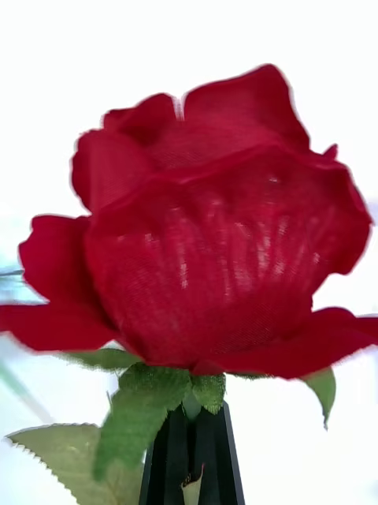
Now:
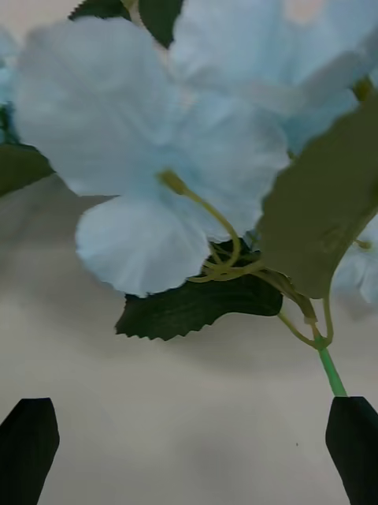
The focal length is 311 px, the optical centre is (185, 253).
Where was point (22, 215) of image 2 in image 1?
out of view
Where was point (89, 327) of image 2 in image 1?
out of view
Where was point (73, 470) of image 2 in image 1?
out of view
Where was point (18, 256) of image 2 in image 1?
out of view
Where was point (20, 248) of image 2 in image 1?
out of view
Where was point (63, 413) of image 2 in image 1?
out of view
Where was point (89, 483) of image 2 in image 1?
out of view
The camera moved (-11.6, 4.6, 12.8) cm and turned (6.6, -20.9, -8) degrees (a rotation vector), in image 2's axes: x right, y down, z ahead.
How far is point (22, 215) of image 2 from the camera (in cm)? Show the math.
Match in image 1: out of view, so can't triangulate
Estimated depth: about 21.7 cm
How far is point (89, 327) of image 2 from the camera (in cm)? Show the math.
Match in image 1: out of view, so can't triangulate
Estimated depth: about 19.3 cm
